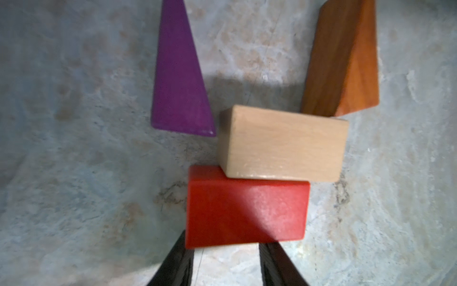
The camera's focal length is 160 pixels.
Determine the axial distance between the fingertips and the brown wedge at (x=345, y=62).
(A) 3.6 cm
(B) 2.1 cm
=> (B)
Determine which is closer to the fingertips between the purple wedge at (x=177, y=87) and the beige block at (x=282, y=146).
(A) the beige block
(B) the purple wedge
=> (A)
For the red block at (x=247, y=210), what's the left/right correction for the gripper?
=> 1.0 cm right
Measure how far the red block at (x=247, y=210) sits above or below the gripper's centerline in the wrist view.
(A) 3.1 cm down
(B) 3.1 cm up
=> (B)
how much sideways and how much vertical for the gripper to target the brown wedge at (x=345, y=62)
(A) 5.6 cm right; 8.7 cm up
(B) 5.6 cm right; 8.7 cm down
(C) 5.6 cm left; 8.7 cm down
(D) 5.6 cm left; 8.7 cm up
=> (A)
